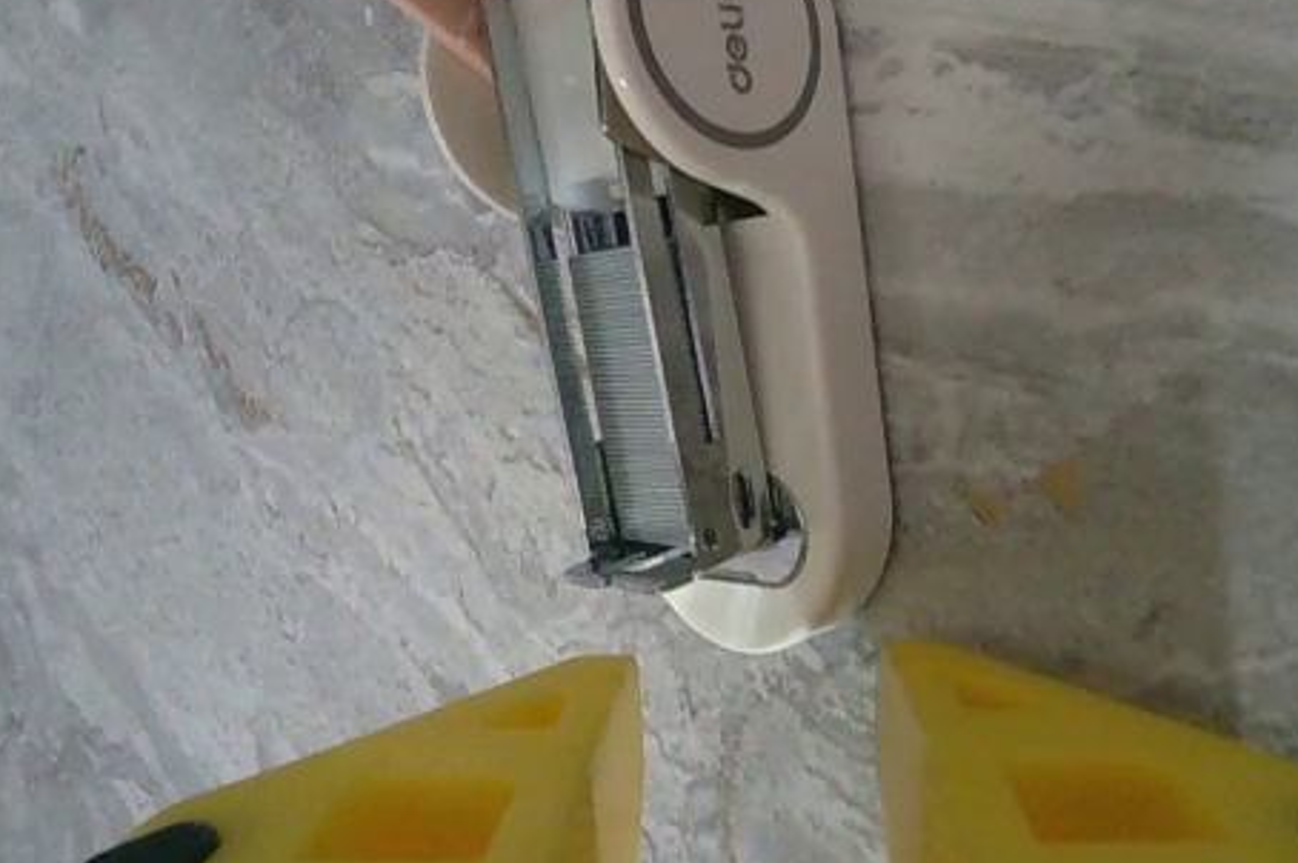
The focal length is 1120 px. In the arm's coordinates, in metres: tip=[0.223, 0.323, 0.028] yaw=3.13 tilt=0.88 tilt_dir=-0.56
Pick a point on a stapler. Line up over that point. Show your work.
Stapler: pixel (618, 4)
Spot straight below the gripper: (805, 682)
Gap right in the image ≈ 0.002 m
Gap up in the image ≈ 0.056 m
Image right, in the arm's axes = (cos(yaw), sin(yaw)) = (cos(3.13), sin(3.13)) = (-1.000, 0.012)
Image up, in the arm's axes = (-sin(yaw), cos(yaw)) = (-0.012, -1.000)
Move = gap right · image right + gap up · image up = 0.002 · (-1.000, 0.012) + 0.056 · (-0.012, -1.000) = (-0.003, -0.056) m
Target = tip + move = (0.223, 0.323) + (-0.003, -0.056) = (0.220, 0.267) m
Distance to move = √((-0.003)² + (-0.056)²) = 0.056 m
Lined up already (within 0.02 m)? 0.056 ≥ 0.02, so no
